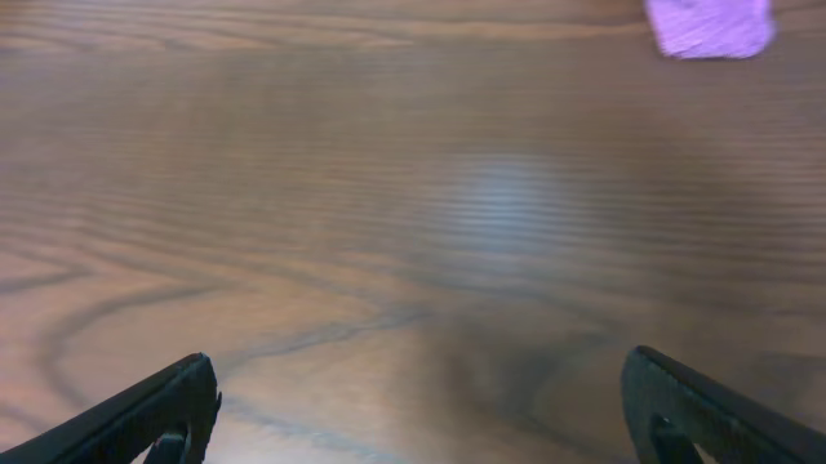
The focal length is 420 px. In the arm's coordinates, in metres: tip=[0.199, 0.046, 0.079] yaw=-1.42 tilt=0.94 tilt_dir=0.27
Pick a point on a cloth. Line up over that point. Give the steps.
Cloth: at (704, 27)
Where the gripper would land: (443, 417)
Offset right in the image: about 0.149 m
Offset up in the image: about 0.191 m
Image right, in the arm's axes = (cos(yaw), sin(yaw)) = (cos(-1.42), sin(-1.42)) = (0.150, -0.989)
Image up, in the arm's axes = (-sin(yaw), cos(yaw)) = (0.989, 0.150)
Move = offset right * image right + offset up * image up = 0.149 * (0.150, -0.989) + 0.191 * (0.989, 0.150) = (0.211, -0.119) m
Goal = tip + move = (0.199, 0.046) + (0.211, -0.119) = (0.410, -0.073) m
Length of the move = sqrt(0.211^2 + (-0.119)^2) = 0.242 m
Lined up to begin with (within 0.02 m)? 0.242 >= 0.02, so no
